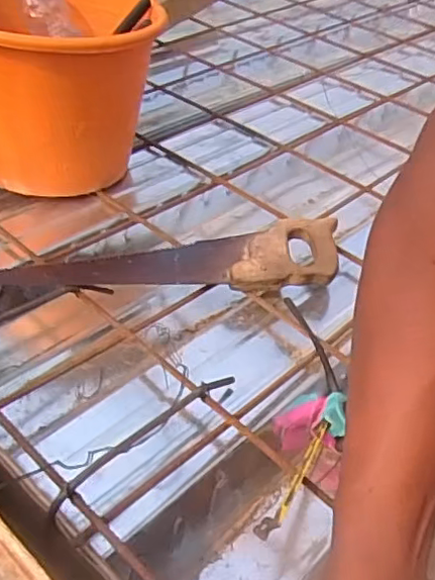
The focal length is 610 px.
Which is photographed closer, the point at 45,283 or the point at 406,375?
the point at 406,375

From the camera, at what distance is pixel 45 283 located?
64.7cm

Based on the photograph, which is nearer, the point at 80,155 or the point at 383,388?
the point at 383,388

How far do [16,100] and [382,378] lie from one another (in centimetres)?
54.7

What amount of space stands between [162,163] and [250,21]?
0.72 metres

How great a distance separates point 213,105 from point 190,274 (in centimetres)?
68.5

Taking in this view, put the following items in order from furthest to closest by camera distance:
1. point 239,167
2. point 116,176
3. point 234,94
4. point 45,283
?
point 234,94 → point 239,167 → point 116,176 → point 45,283

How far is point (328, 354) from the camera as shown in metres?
0.65

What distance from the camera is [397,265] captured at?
33.4 centimetres

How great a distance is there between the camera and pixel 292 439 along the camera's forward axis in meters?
0.64

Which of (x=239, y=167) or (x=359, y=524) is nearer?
(x=359, y=524)

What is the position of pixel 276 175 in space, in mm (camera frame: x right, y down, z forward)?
(95, -186, 987)

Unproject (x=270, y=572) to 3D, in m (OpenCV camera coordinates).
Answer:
(0.046, 0.240, 0.519)

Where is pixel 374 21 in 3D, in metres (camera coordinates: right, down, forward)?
(0.416, -0.708, 1.609)

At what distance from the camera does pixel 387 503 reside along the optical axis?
321 millimetres

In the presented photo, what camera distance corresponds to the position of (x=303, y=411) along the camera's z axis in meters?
0.63

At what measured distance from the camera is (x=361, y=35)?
1.57 metres

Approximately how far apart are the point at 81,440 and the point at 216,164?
19.95 inches

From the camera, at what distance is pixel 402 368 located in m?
0.33

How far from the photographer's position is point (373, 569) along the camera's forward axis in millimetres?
315

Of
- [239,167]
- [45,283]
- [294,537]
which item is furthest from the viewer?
[239,167]

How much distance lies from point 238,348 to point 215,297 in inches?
5.45

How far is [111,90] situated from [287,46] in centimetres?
84.5
